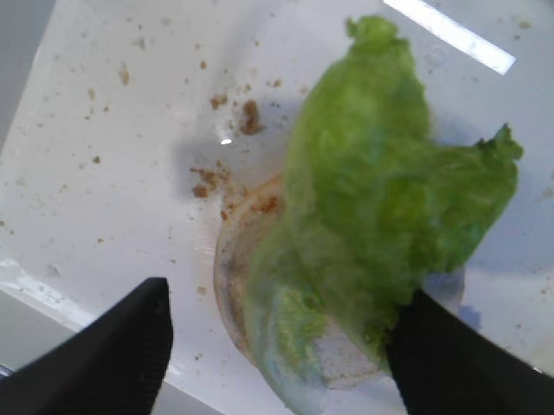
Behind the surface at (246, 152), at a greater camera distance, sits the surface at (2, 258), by three centimetres.
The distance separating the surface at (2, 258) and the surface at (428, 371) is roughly seventeen centimetres.
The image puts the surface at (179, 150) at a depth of fifteen centimetres.
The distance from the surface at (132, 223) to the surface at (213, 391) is eleven centimetres.
